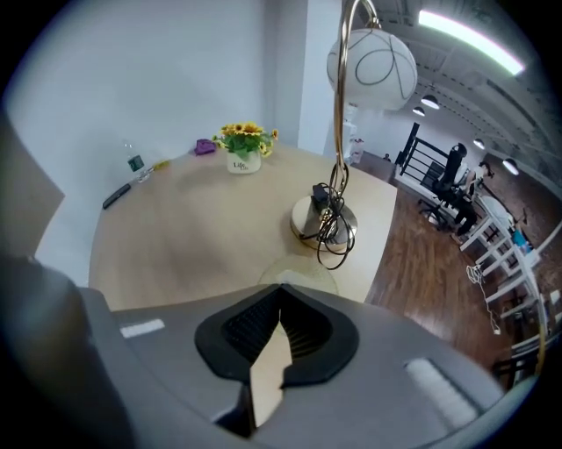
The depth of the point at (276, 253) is 0.246 metres.
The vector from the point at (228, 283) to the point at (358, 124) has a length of 5.161 metres.
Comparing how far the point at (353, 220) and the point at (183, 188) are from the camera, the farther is the point at (183, 188).
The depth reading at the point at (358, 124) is 3.317 metres.
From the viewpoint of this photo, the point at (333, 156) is 1.498 metres away.
